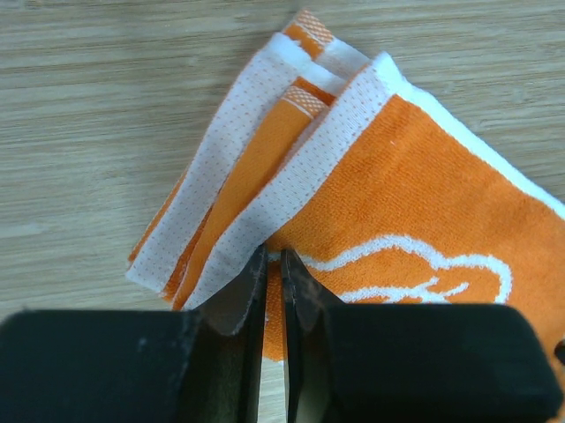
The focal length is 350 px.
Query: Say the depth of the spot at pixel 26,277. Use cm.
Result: I'd say 14.6 centimeters.
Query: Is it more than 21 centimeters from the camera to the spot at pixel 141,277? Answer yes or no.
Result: no
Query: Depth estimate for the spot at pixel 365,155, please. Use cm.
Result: It's about 13.2 centimeters away.
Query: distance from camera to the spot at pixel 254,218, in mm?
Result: The depth is 134 millimeters.
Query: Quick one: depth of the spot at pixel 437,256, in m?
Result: 0.151 meters.
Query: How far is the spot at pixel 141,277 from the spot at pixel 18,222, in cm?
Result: I get 5.2 centimeters.
